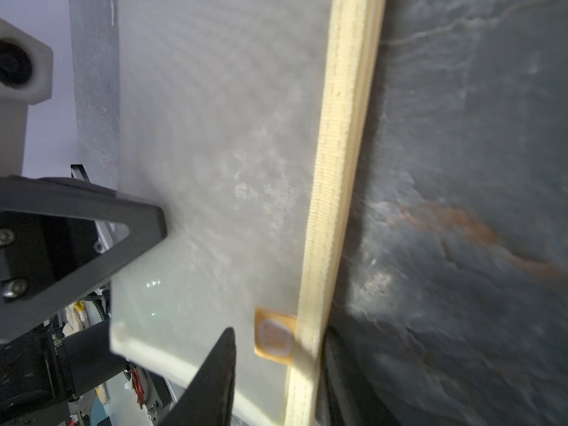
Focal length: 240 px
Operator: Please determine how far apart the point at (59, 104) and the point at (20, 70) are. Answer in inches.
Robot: approximately 12.4 in
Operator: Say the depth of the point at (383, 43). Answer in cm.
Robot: approximately 6.5 cm
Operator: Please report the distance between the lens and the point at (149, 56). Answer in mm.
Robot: approximately 134 mm
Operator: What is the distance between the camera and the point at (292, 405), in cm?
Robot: approximately 9.6 cm
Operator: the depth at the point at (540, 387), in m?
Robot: approximately 0.057 m
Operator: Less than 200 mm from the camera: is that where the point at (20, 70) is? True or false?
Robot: true
